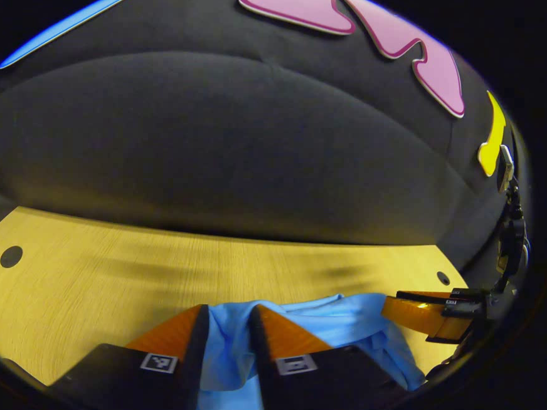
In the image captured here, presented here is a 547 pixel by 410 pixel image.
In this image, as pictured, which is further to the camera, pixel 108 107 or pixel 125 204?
pixel 125 204

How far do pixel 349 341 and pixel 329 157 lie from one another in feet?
0.675

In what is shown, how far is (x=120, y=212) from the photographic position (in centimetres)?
19.8

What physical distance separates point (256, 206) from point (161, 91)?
164mm

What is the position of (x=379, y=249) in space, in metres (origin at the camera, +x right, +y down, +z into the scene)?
(0.201, 0.088, 0.330)

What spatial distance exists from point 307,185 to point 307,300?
0.143m

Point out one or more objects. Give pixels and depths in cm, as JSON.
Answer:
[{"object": "yellow wood-grain table", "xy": [96, 281], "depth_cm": 13.1}]

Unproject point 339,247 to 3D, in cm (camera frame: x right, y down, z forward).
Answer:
(10.9, 7.5, 30.8)

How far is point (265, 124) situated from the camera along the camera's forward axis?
0.513 feet

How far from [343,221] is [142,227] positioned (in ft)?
0.904

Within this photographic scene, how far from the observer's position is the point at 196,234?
0.824ft

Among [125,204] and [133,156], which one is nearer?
[133,156]

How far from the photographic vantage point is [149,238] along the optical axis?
216mm

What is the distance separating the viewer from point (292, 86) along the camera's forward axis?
0.135 m

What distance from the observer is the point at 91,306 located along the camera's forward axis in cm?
10.6

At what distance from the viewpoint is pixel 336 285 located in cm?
23.2

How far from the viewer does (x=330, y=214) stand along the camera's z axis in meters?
0.249

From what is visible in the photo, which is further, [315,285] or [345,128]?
[315,285]
